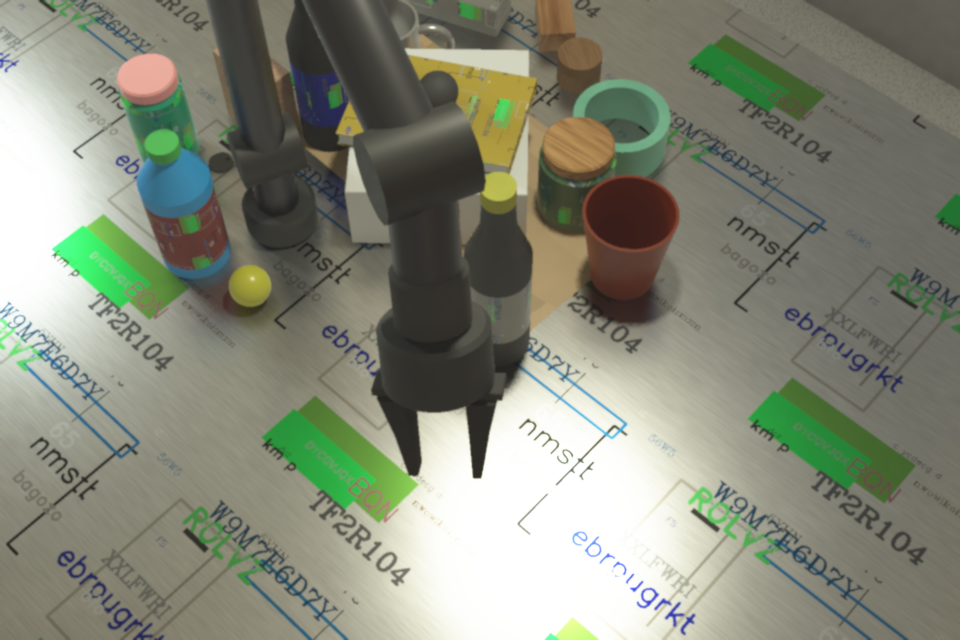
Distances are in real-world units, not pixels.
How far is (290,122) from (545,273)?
0.936 ft

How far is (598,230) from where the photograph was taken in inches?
49.86

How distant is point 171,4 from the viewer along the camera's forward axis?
58.97 inches

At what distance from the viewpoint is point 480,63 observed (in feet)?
4.368

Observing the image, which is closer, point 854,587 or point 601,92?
point 854,587

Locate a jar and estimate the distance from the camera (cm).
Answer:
(156, 101), 127.5 cm

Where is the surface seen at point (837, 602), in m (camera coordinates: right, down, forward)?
(0.300, 0.237, 1.104)

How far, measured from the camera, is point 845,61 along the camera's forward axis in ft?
8.577

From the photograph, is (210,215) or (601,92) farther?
(601,92)

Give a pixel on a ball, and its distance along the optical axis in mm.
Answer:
(249, 285), 1241 mm

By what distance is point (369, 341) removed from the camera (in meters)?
1.249

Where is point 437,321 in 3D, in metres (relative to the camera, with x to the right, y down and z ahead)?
(-0.026, 0.001, 0.793)

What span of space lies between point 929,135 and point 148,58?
805mm

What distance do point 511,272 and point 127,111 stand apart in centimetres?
44.7

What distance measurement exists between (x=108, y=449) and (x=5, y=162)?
37.3 cm

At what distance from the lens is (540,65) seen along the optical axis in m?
1.441

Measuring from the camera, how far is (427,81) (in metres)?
1.246

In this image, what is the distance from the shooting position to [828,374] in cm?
122.4

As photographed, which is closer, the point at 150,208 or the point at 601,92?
the point at 150,208
